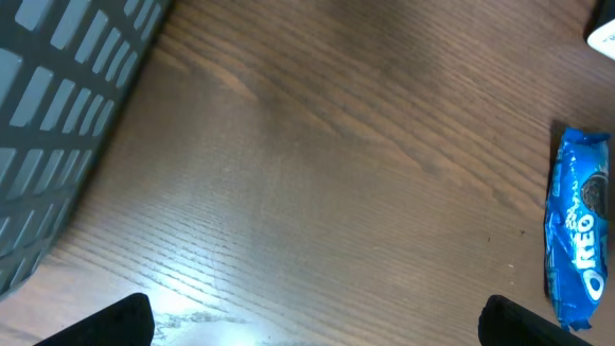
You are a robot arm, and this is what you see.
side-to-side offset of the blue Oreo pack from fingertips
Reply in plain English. It's 25.6 centimeters right.
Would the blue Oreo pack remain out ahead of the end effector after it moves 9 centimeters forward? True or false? True.
